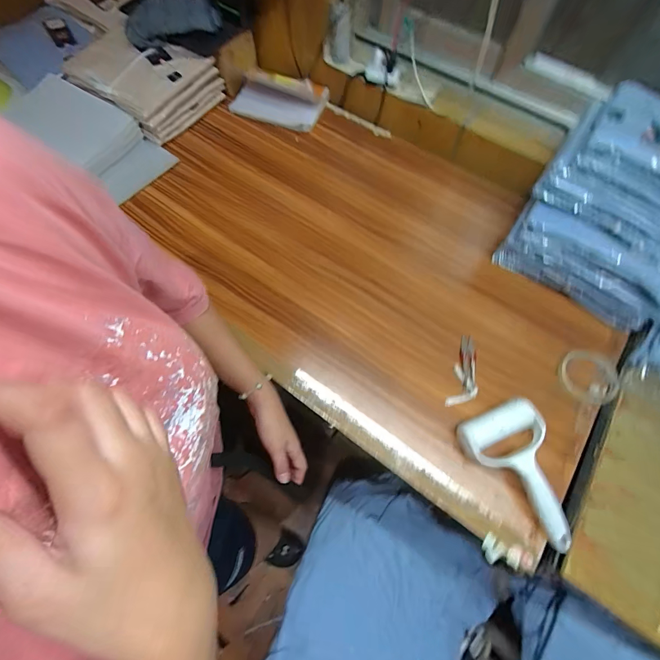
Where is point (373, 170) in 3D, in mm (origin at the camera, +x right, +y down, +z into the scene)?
(96, -350, 731)

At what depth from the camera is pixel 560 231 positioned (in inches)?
21.54

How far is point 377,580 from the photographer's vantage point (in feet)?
2.438

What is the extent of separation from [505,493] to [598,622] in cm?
25.3

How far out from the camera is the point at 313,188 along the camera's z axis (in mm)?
713

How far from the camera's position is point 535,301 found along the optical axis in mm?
604

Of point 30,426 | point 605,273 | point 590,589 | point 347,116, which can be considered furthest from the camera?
point 347,116

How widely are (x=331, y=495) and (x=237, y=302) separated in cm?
56.8

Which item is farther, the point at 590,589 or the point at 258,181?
the point at 258,181

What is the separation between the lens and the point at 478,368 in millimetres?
565

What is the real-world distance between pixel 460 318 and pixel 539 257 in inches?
6.41

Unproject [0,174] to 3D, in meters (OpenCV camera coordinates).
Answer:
(-0.158, -0.074, 0.160)

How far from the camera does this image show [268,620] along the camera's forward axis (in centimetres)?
110.5

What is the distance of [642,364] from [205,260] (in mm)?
761

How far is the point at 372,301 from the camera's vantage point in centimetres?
60.8

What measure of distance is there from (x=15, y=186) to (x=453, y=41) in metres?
0.810

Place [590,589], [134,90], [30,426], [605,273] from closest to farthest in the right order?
[30,426] < [590,589] < [605,273] < [134,90]

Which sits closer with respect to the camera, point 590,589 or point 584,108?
point 590,589

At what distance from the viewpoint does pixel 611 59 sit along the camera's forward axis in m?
0.741

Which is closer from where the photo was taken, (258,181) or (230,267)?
(230,267)

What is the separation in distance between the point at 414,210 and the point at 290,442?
0.525m

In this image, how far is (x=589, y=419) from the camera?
20.48 inches

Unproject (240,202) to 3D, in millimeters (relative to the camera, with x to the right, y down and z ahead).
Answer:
(-187, -267, 699)
